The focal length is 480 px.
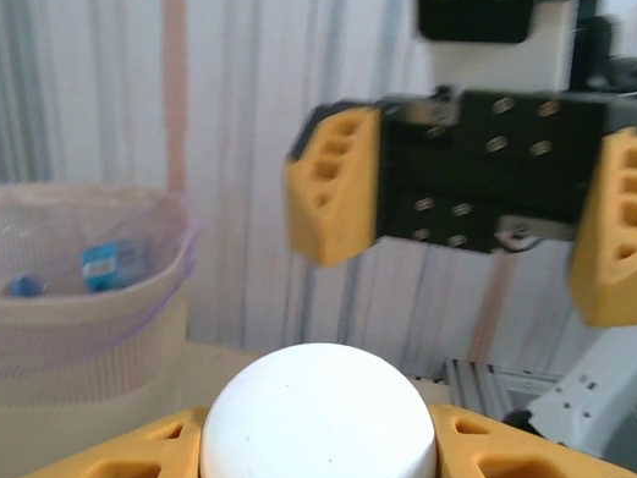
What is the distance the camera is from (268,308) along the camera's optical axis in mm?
824

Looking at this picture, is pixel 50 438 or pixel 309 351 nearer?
pixel 309 351

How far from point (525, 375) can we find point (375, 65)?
0.551 m

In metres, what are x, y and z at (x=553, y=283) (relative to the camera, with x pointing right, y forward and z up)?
(0.365, 0.740, -0.069)

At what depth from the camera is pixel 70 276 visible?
562 millimetres

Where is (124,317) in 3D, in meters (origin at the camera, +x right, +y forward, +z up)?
(-0.143, 0.347, -0.058)

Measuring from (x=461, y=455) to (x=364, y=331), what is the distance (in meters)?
0.759

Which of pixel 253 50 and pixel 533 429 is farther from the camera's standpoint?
pixel 253 50

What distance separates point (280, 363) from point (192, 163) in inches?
27.56

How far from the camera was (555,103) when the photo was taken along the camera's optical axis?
0.566ft

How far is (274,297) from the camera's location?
32.04 inches

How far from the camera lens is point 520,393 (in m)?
0.746

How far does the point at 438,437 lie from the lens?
7.6 cm

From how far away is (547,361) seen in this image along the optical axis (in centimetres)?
79.2

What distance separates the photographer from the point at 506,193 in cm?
19.6

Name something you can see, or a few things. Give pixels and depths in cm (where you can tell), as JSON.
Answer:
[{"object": "cap", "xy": [318, 435], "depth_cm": 7.4}, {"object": "bin", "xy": [49, 295]}]

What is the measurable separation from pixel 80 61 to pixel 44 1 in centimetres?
8.8

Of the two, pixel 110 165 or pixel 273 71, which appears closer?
pixel 273 71
